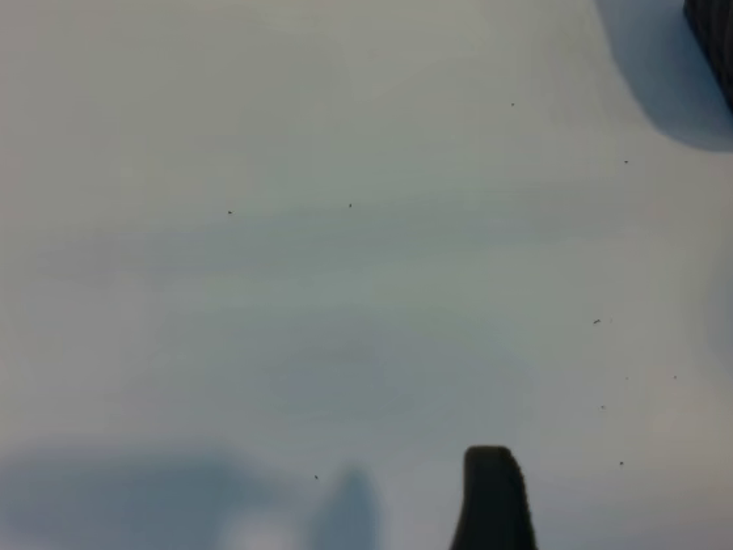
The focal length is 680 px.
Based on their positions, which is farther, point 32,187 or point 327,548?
point 32,187

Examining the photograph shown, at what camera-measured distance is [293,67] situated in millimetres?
412

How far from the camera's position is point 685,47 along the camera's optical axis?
1.388ft

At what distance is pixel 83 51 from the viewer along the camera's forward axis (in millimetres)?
418

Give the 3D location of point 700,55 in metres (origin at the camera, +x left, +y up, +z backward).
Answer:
(-0.208, 0.137, -0.419)

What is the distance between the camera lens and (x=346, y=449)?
12.18 inches

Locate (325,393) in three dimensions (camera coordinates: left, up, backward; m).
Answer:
(0.019, -0.056, -0.321)

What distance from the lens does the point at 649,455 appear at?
12.14 inches

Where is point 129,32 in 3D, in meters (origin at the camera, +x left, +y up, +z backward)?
(0.148, 0.152, -0.425)

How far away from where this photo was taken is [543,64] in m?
0.415

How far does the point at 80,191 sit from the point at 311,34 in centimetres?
16.9

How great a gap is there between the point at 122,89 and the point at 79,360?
0.169 metres

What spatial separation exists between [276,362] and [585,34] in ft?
0.937

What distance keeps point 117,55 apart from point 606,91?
29.8 centimetres

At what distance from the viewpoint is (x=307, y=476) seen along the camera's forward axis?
304 millimetres

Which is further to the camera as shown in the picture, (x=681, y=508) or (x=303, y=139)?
(x=303, y=139)

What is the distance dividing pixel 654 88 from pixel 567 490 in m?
0.250

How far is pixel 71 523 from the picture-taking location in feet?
0.971

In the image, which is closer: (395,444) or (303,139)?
(395,444)

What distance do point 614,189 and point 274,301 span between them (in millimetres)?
196

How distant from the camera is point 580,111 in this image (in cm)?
39.8
